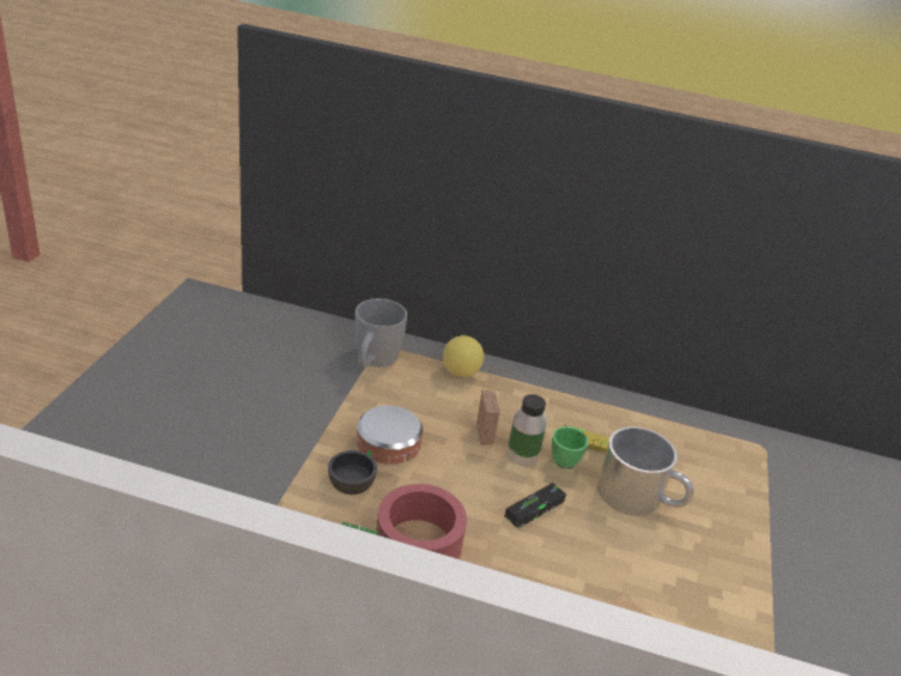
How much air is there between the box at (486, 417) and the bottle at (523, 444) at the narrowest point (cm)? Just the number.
1.9
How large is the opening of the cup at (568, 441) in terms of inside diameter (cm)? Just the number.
4.2
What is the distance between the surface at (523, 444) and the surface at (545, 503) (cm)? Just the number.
8.9
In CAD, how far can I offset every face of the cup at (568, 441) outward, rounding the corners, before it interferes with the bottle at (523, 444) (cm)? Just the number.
1.1
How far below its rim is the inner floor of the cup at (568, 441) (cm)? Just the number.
3.8
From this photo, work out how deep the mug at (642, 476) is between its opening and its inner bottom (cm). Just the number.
6.8
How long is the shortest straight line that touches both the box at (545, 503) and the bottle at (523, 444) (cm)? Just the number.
5.0
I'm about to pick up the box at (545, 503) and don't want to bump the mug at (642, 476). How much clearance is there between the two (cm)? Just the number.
5.1
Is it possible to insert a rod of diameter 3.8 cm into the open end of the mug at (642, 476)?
Yep
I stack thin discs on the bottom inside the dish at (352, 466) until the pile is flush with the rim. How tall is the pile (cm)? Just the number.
1.7
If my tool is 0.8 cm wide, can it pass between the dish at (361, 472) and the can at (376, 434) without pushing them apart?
Yep
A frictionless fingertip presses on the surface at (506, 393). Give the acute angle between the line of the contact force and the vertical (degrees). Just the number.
0
